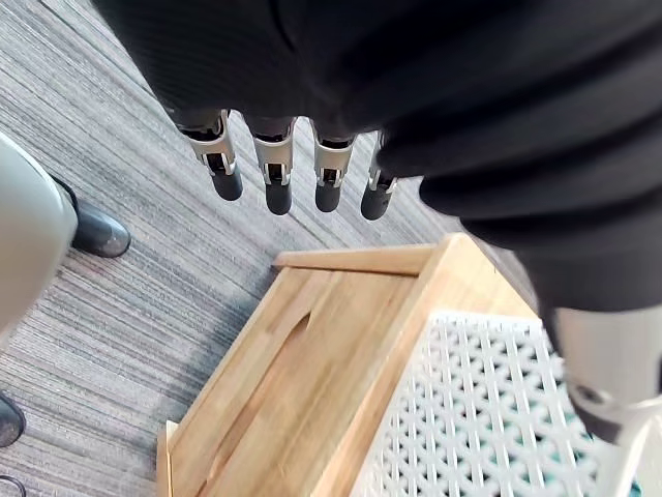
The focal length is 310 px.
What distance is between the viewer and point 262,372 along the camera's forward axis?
0.436 m

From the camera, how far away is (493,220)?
0.216 feet

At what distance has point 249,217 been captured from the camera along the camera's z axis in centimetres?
60.9

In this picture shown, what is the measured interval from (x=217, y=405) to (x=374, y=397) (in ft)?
1.127

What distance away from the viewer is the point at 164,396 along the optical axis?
0.545m

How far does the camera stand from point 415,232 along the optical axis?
798mm

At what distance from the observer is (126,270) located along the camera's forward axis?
0.520 metres

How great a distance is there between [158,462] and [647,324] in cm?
65.0

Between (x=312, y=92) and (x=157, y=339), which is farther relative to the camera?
(x=157, y=339)

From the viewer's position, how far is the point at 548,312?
7.7 cm

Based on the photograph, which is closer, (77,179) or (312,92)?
(312,92)

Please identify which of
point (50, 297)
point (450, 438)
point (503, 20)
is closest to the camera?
point (503, 20)

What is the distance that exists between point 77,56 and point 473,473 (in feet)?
2.394

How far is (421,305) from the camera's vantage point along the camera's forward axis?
26.2 cm

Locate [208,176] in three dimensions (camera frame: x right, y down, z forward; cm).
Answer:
(-24.1, -15.1, 57.6)

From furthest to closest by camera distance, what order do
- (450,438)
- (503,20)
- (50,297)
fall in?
(50,297), (450,438), (503,20)

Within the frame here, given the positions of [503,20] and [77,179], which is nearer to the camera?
[503,20]

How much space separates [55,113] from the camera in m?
0.479

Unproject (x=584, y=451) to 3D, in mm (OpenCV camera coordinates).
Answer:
(112, 88, 142)

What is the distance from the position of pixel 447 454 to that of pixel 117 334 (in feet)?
1.763

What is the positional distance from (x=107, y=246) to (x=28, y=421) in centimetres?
28.6

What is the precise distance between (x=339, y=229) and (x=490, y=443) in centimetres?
55.9

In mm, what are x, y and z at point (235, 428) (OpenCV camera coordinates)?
(-134, 218, 402)
